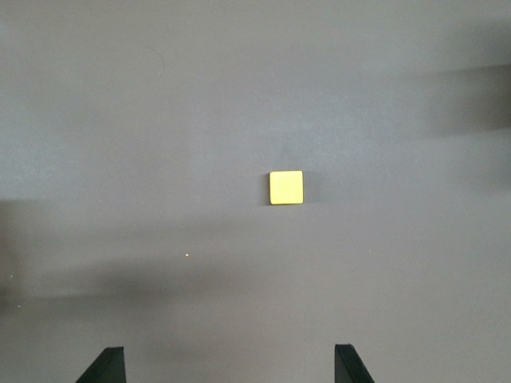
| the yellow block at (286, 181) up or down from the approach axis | up |
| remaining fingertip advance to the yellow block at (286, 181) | 40.2 cm |
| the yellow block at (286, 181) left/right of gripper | right |
